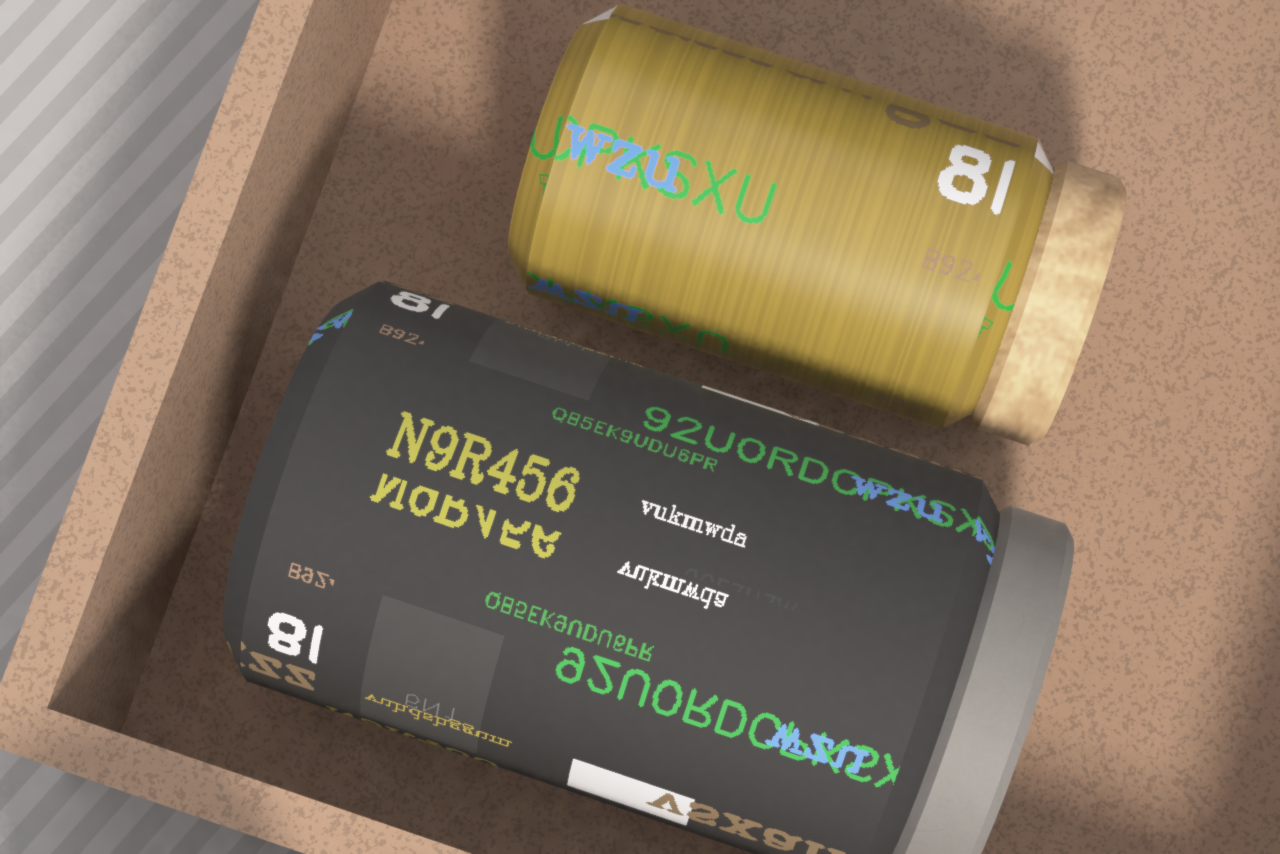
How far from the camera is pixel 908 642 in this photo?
0.51 meters

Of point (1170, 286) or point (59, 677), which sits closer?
point (59, 677)

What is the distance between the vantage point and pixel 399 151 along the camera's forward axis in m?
0.61

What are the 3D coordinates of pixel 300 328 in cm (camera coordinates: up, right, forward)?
(2.1, -7.3, 60.1)

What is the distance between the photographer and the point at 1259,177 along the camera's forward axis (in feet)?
1.99

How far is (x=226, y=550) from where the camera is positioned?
1.943 feet

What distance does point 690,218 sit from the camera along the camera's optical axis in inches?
21.45

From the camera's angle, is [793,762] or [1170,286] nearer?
[793,762]

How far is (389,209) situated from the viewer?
60.6 cm

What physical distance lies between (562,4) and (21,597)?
17.3 centimetres

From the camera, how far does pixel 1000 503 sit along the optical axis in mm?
594

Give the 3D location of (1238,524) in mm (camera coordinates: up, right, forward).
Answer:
(-21, 126, 593)

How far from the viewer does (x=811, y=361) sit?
557 millimetres

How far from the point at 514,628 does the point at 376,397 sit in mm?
49

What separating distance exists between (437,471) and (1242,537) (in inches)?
7.22

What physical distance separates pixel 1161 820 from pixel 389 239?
20.4 centimetres

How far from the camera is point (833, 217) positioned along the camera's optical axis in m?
0.54

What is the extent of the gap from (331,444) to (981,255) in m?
0.13

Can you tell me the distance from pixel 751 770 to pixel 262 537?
9.9 centimetres

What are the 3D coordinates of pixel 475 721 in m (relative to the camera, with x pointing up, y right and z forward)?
(-0.055, -0.031, 0.523)
